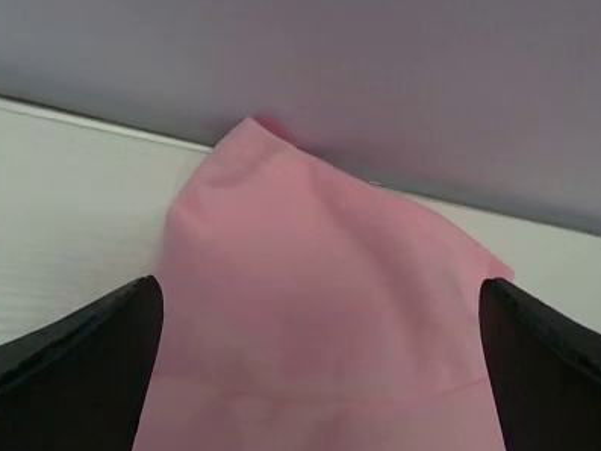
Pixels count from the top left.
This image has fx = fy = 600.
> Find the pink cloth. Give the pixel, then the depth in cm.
(315, 351), 24 cm
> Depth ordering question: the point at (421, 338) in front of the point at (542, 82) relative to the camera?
no
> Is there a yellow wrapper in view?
no
